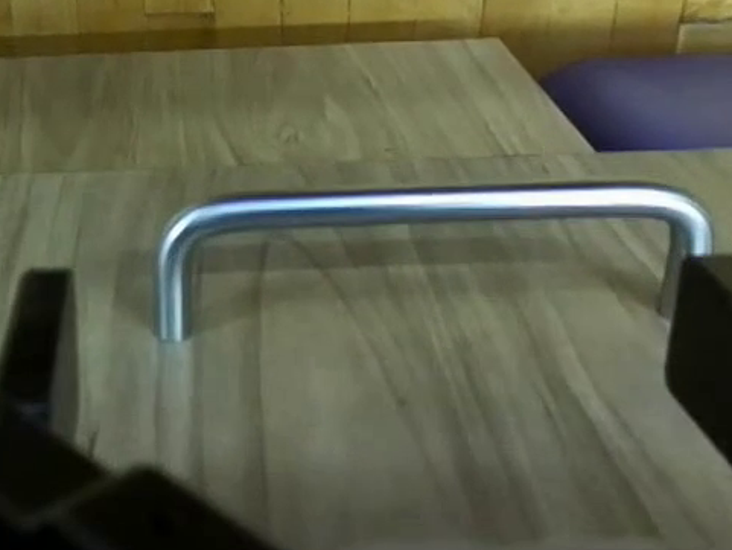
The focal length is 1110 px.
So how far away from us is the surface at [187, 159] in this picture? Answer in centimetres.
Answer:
68.4
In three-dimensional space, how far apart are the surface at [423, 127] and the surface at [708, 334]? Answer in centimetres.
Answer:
58.5
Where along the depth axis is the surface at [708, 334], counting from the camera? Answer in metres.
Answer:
0.163
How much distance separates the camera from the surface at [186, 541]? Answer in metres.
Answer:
0.089
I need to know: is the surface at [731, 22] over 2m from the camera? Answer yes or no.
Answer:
No
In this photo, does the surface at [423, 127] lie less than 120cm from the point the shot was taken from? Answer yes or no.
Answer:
Yes
